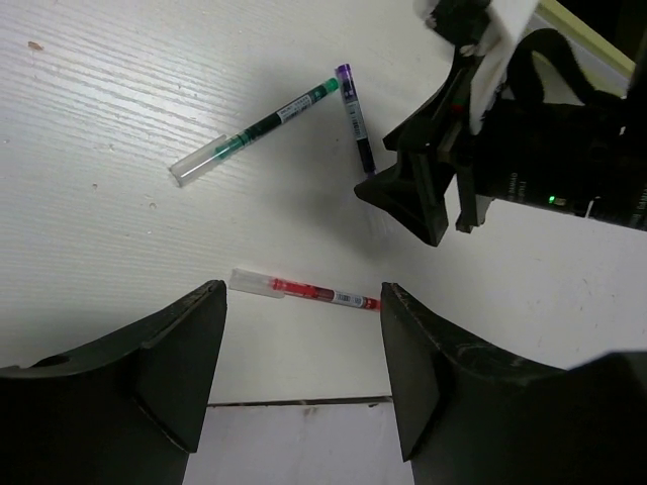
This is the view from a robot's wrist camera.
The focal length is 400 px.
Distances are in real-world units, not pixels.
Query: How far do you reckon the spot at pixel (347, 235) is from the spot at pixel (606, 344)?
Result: Close to 480 mm.
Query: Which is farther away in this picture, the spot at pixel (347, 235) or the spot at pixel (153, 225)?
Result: The spot at pixel (347, 235) is farther.
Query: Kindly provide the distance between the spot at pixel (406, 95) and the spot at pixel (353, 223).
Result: About 123 mm, straight-line.
